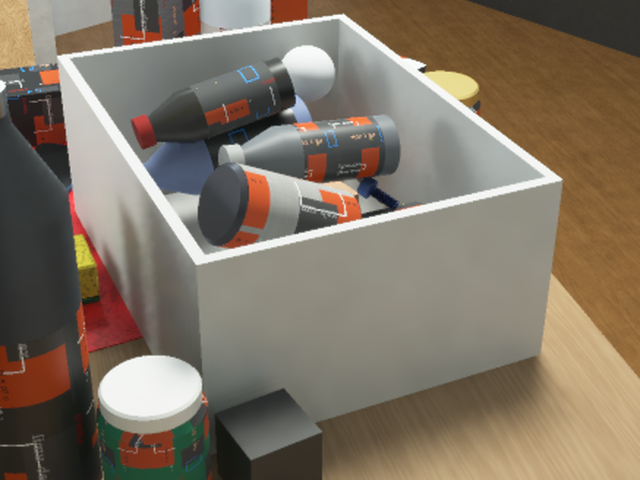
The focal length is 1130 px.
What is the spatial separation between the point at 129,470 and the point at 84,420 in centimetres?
5.1

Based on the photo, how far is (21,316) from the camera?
0.71 m

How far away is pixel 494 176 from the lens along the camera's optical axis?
952 millimetres

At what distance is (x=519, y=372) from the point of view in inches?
37.17

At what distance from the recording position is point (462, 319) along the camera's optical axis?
902mm

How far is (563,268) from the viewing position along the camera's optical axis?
264.3 centimetres

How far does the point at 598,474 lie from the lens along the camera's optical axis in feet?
2.75

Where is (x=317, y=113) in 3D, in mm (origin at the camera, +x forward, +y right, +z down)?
(1220, -3, -137)

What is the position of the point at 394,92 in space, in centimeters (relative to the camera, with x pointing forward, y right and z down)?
(109.2, 7.3, -14.3)

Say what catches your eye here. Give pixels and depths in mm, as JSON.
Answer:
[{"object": "ball", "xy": [309, 72], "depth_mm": 1116}, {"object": "block", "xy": [268, 452], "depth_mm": 779}, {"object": "bottle", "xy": [12, 315], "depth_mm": 707}, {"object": "can", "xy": [267, 207], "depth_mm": 861}]

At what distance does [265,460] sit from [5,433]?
17.3 centimetres

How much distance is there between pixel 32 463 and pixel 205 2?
1.938 ft

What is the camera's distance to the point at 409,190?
1.11 metres

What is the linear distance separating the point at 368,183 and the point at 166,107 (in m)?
0.20

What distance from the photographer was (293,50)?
1132 millimetres
